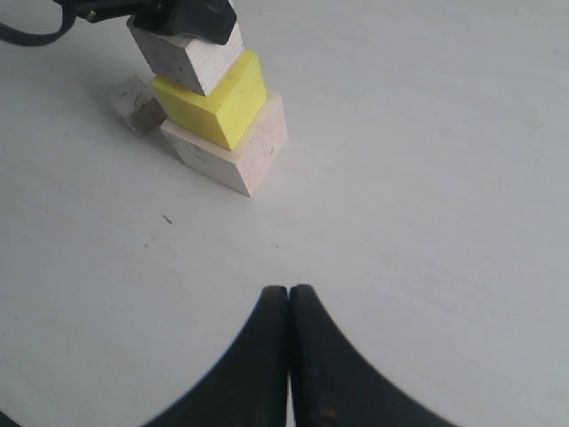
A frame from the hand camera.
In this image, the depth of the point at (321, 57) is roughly 49.7 centimetres.
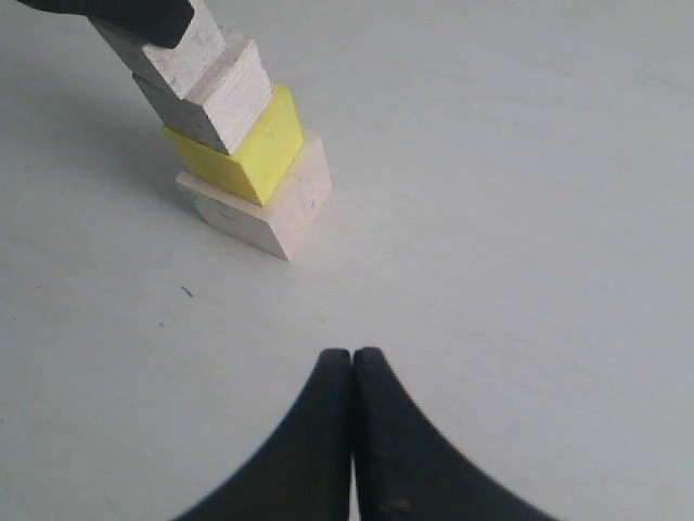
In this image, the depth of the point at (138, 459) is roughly 39.2 centimetres.
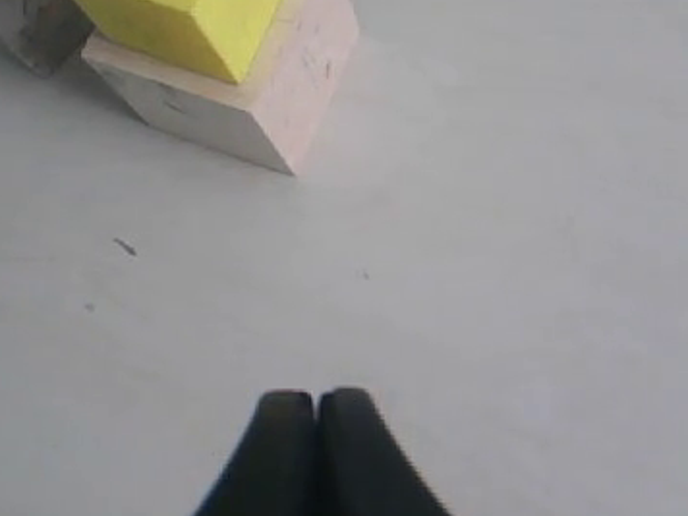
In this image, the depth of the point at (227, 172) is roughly 44.4 centimetres.
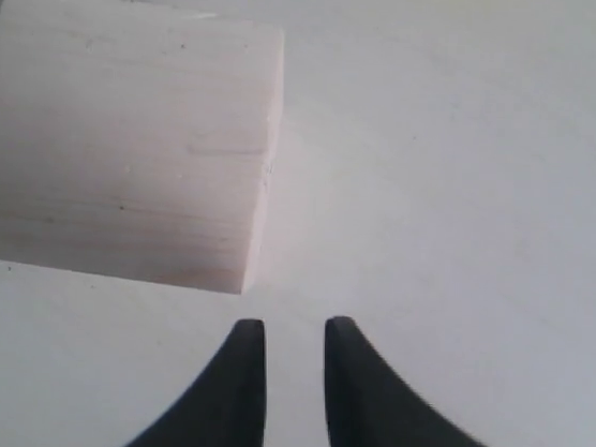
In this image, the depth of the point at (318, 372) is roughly 21.7 centimetres.
